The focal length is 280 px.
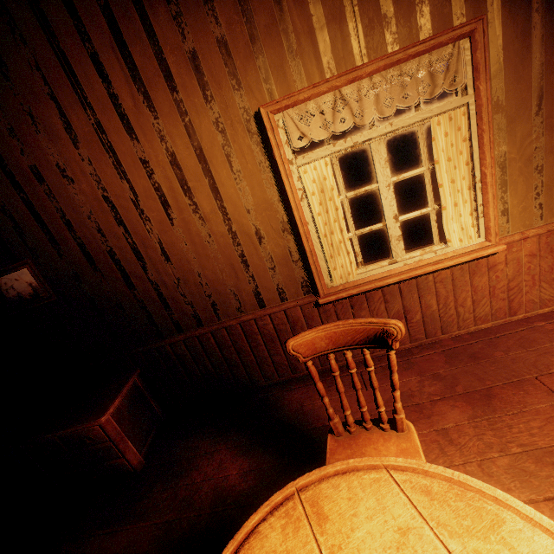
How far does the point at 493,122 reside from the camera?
208 cm

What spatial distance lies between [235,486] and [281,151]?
2569mm

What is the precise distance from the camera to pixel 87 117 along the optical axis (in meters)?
2.11

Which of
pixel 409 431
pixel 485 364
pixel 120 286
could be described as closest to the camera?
pixel 409 431

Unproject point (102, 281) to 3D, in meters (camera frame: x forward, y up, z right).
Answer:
(2.62, -0.05, -1.65)

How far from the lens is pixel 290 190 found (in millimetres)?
2203

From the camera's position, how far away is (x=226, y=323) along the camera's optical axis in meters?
2.73

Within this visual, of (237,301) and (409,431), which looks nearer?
(409,431)

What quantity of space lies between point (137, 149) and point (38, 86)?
2.56 feet

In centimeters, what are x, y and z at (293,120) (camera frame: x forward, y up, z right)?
(204, 115, 12)

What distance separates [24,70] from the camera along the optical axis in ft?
6.59

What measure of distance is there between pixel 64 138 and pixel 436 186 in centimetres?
1362

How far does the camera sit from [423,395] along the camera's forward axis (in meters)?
2.27

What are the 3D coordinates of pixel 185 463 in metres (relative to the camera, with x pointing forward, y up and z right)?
(2.44, -1.65, -0.81)

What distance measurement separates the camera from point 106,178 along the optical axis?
2.28 metres

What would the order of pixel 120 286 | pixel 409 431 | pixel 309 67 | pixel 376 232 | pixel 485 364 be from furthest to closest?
pixel 376 232, pixel 120 286, pixel 485 364, pixel 309 67, pixel 409 431

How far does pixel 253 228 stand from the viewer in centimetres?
241

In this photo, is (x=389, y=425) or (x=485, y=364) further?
(x=485, y=364)

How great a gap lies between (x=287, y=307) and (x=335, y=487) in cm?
162

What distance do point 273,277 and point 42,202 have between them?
2.08 metres

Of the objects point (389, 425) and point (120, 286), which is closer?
point (389, 425)

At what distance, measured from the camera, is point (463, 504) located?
3.12 feet

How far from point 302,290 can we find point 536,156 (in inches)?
83.6
